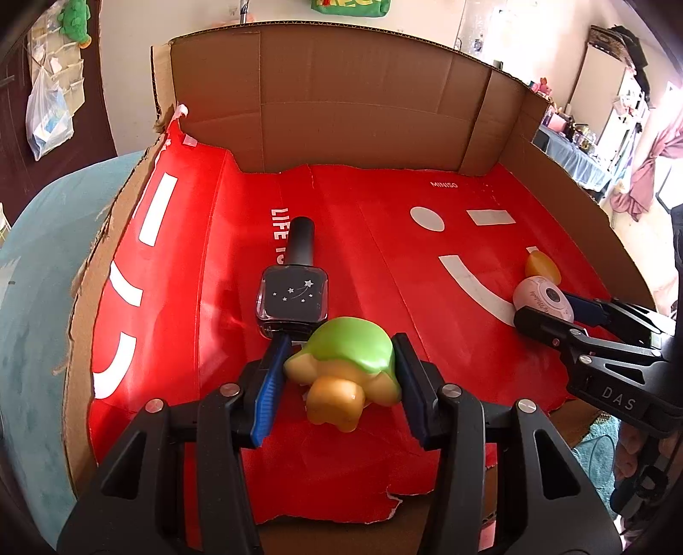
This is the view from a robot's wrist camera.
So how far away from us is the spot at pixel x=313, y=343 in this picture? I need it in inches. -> 3.9in
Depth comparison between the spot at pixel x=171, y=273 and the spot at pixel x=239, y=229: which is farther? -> the spot at pixel x=239, y=229
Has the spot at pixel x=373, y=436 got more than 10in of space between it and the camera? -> no
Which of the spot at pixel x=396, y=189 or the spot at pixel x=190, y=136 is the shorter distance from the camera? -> the spot at pixel x=190, y=136
